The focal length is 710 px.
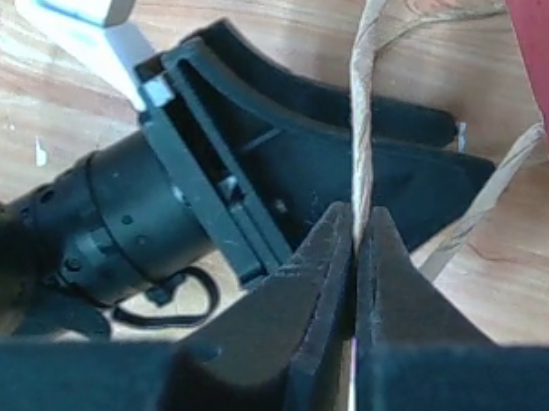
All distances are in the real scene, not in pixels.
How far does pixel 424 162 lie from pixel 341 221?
11.8 centimetres

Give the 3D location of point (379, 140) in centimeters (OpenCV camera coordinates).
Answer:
(3.6, -2.2, 24.0)

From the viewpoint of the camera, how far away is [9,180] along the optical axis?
0.454m

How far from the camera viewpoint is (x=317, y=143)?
0.233m

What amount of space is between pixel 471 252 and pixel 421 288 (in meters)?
0.243

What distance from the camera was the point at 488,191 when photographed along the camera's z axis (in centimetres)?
24.6

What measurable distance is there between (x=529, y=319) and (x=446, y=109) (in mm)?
106

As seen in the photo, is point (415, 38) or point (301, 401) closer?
point (301, 401)

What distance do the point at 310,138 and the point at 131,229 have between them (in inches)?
2.97

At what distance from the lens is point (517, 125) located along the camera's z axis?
1.034 feet

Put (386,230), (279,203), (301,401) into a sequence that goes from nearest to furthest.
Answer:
(301,401) → (386,230) → (279,203)

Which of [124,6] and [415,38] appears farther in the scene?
[415,38]

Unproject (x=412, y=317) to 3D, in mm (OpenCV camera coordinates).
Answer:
(17, 14, 86)

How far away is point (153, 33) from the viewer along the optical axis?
0.406 metres

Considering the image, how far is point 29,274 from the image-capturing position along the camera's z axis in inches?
10.20

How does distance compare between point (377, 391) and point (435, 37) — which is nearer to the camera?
point (377, 391)

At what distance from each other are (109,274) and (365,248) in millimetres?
171

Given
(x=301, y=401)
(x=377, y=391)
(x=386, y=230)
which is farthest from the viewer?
(x=386, y=230)

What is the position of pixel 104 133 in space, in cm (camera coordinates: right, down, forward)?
(-9.6, -4.3, 42.2)

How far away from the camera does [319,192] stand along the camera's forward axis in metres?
0.240

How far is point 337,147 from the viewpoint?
0.766 feet

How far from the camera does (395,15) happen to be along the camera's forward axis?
34.0cm

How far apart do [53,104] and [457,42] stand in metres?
0.245
